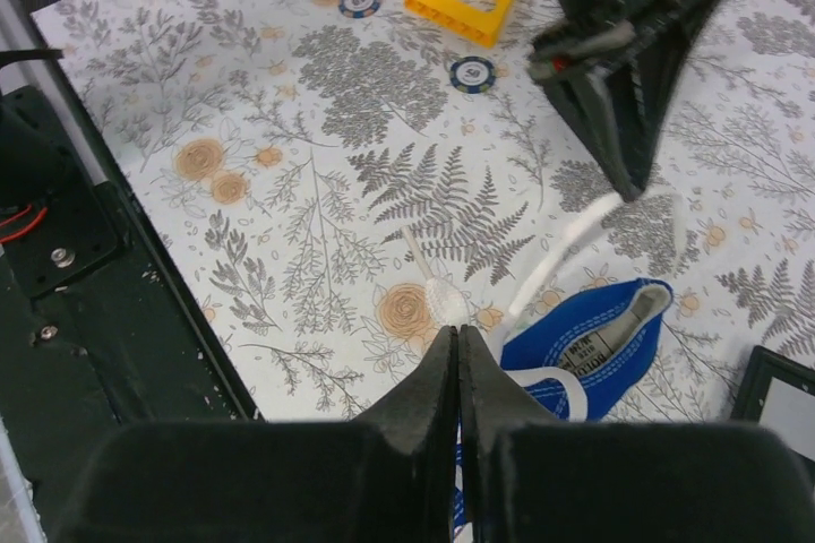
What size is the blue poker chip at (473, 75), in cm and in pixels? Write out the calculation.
Actual span: about 3.8 cm
Opposite edges: (449, 75), (495, 75)
Span in the image = 495 - 449 = 46 px
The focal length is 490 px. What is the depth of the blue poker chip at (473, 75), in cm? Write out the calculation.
Depth = focal length * actual span / span in the image = 490 * 3.8 / 46 = 40.5 cm
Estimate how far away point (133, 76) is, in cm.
42.7
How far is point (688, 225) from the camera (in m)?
0.354
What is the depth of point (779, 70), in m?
0.410
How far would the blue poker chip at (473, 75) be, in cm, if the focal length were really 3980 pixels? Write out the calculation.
Depth = focal length * actual span / span in the image = 3980 * 3.8 / 46 = 328.8 cm
